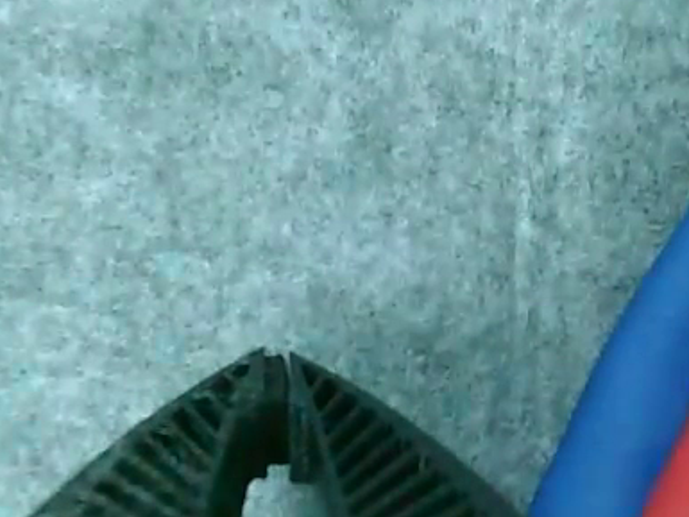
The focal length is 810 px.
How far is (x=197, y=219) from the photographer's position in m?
0.14

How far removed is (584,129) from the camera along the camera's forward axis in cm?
14.0

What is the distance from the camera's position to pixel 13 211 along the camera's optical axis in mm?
137

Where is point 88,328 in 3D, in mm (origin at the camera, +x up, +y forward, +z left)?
(-12, 135, 43)

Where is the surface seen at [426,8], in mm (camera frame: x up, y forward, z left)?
(43, 141, -14)

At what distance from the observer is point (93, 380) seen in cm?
13.5

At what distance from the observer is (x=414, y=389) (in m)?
0.14

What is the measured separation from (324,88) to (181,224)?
34mm

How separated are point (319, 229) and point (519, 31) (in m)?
0.05

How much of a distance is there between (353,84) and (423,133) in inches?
0.57

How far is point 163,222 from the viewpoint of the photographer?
0.14 metres

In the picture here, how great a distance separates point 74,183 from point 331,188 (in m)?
0.04

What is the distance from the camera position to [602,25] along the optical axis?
14.2 centimetres

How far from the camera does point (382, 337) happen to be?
0.14 meters

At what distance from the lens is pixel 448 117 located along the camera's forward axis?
0.459 feet

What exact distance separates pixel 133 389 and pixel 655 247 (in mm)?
91

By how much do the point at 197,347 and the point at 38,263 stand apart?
0.03m

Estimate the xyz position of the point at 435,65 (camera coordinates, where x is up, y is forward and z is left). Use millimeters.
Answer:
(33, 140, -16)
